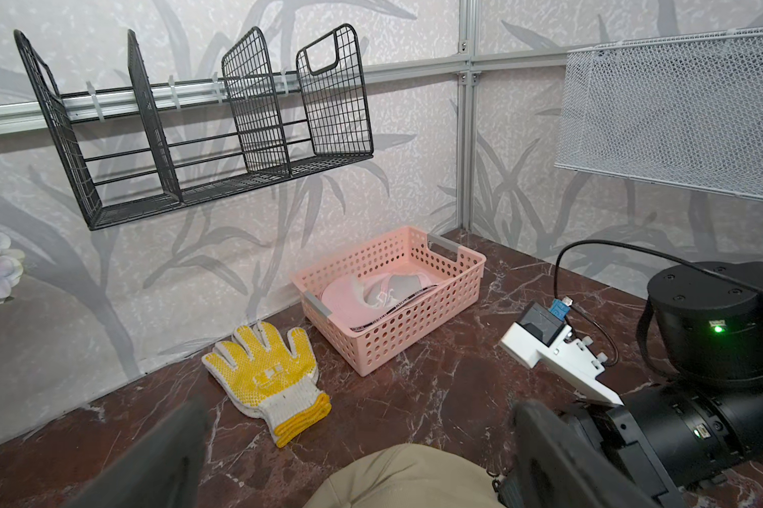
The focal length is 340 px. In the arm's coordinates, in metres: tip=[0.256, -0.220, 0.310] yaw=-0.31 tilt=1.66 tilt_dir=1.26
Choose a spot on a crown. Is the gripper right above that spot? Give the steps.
Crown: at (399, 492)
Where the gripper would land: below the picture
Offset right in the picture ≈ 0.014 m
Offset up in the picture ≈ 0.095 m
Picture right, in the arm's axes = (cos(yaw), sin(yaw)) = (cos(-0.31), sin(-0.31)) = (0.952, -0.305)
Picture up, in the arm's axes = (-sin(yaw), cos(yaw)) = (0.305, 0.952)
Move = offset right × picture right + offset up × picture up = 0.014 × (0.952, -0.305) + 0.095 × (0.305, 0.952) = (0.042, 0.086) m
New position = tip + move = (0.256, -0.220) + (0.042, 0.086) = (0.298, -0.134) m
Length of the move = √(0.042² + 0.086²) = 0.096 m
Lined up (within 0.02 m)? 0.096 ≥ 0.02, so no
